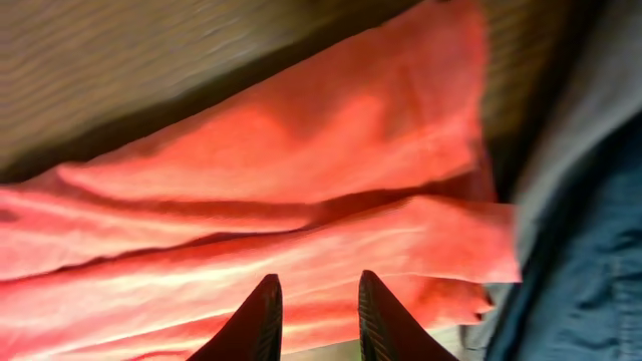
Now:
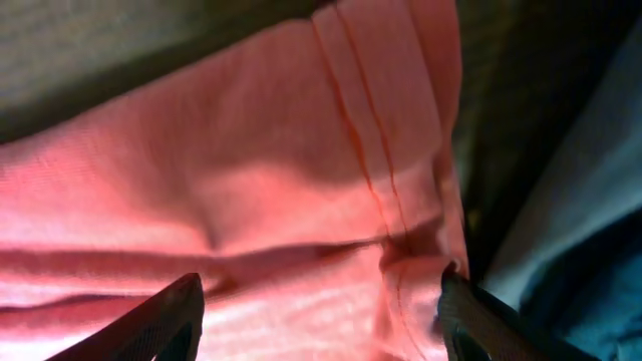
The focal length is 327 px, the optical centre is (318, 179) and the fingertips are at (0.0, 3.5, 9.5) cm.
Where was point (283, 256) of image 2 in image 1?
[356, 202]
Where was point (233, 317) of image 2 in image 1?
[319, 248]
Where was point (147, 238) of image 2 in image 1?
[259, 189]
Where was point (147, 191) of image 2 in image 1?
[269, 148]
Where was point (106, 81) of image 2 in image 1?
[238, 76]
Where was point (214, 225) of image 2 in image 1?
[311, 174]
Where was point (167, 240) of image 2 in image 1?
[272, 190]
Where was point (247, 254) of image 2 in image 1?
[329, 200]
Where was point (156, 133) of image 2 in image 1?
[281, 108]
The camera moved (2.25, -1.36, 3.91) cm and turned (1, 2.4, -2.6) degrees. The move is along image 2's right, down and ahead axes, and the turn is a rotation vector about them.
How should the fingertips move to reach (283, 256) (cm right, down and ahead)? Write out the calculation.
Match in image 1: (356, 202)
Lens distortion: small
Without the rotation = (356, 202) rotated by (-1, -2.4, 2.6) degrees = (341, 209)
Parallax in x = 341 − 283 = 58 px
Pixels from centre = 341 − 318 = 23 px
Depth = (focal length × move right − pixels from centre × move ahead) ÷ parallax = (327 × 2.25 − 23 × 3.91) ÷ 58 = (735.75 − 89.93) ÷ 58 = 645.82 ÷ 58 = 11.1 cm
Right of the camera = (x − centre x) × depth ÷ focal length = (283 − 318) × 11.1 ÷ 327 = -1.2 cm
Down from the camera = (y − centre y) × depth ÷ focal length = (256 − 179) × 11.1 ÷ 327 = 2.6 cm
Offset = (right, down, depth) − fingertips = (-1.2, 2.6, 11.1) − (0.0, 3.5, 9.5) = (-1.2, -0.9, 1.6) cm
Would closing now pinch that exact spot? no
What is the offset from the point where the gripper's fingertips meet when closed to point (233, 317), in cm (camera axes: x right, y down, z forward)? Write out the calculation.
Match in image 1: (319, 248)
Lens distortion: small
Without the rotation = (319, 248) rotated by (-1, -2.4, 2.6) degrees = (302, 254)
Parallax in x = 302 − 233 = 69 px
Pixels from centre = 302 − 318 = -16 px
Depth = (focal length × move right − pixels from centre × move ahead) ÷ parallax = (327 × 2.25 − (-16) × 3.91) ÷ 69 = (735.75 − (-62.56)) ÷ 69 = 798.31 ÷ 69 = 11.6 cm
Right of the camera = (x − centre x) × depth ÷ focal length = (233 − 318) × 11.6 ÷ 327 = -3.0 cm
Down from the camera = (y − centre y) × depth ÷ focal length = (317 − 179) × 11.6 ÷ 327 = 4.9 cm
Offset = (right, down, depth) − fingertips = (-3.0, 4.9, 11.6) − (0.0, 3.5, 9.5) = (-3.0, 1.4, 2.1) cm
Would closing now pinch that exact spot? no
